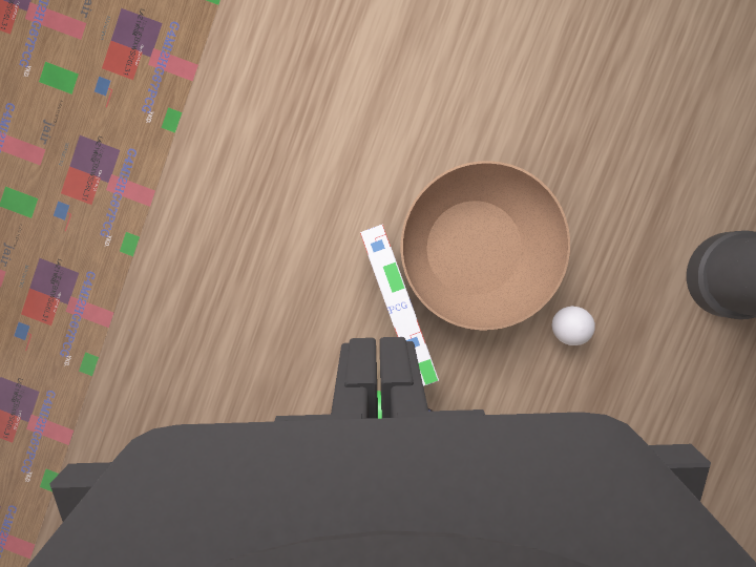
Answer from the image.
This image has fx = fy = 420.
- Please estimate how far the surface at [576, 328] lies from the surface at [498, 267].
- Roughly 10 cm.
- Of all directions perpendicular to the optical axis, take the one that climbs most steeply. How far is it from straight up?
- Roughly 87 degrees.
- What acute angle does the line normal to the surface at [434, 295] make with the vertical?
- Roughly 58 degrees.
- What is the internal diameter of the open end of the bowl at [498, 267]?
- Roughly 15 cm.
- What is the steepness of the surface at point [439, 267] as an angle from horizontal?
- Roughly 0 degrees.
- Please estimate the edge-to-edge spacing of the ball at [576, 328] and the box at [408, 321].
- Roughly 13 cm.
